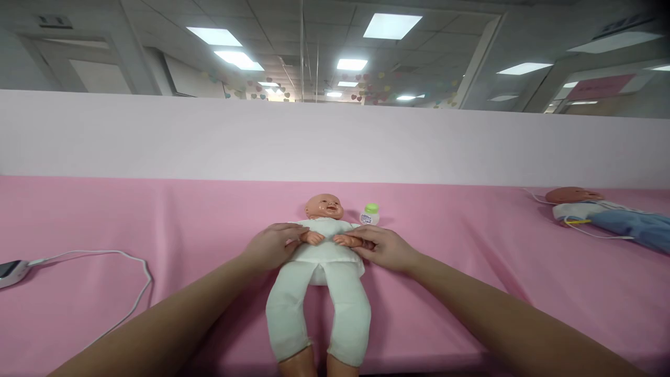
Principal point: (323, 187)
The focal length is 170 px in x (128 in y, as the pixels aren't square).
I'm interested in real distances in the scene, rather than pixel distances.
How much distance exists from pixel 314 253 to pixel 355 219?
0.249 m

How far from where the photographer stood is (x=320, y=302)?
307 millimetres

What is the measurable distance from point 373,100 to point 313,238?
2370mm

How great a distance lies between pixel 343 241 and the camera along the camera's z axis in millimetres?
353

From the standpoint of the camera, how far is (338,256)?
341 mm

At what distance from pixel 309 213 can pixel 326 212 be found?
0.060 m

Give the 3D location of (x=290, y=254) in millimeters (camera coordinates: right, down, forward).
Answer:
(-70, 187, 353)

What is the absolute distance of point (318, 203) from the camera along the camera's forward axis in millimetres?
485

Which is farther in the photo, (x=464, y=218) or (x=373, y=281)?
(x=464, y=218)

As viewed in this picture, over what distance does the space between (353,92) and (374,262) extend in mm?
5598

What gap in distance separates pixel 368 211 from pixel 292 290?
0.321m

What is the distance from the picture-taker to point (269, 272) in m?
0.303

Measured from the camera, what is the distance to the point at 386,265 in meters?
0.313

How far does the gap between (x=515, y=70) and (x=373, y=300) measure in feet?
9.564

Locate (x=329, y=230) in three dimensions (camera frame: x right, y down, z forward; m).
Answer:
(0.014, 0.142, 0.418)

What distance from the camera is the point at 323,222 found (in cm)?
44.9

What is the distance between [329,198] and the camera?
49.1cm

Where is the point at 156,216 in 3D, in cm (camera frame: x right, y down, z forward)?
(-56.4, 12.8, 56.5)

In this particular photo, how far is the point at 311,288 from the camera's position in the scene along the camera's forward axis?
1.073 feet
